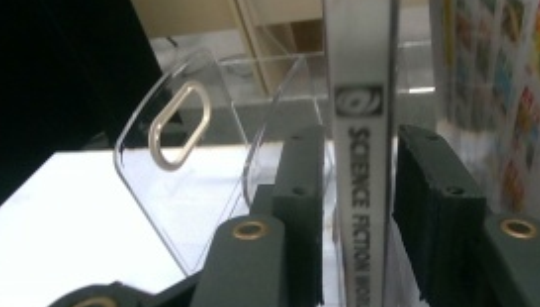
### distance the spot at <226, 84> and the spot at <305, 230>
Give it in cm.
approximately 31.4 centimeters

### distance the spot at <70, 68> and the rack at <200, 169>
Give it in cm.
approximately 121.2 centimeters

### distance the spot at <285, 28> and the spot at <222, 137>
Give it in cm.
approximately 149.3 centimeters

### distance the spot at <149, 22> and the spot at <113, 30>
Give it in cm.
approximately 45.1 centimeters

### What's the depth of the spot at <285, 28> in this frame? Give it in cm.
approximately 189.0 centimeters

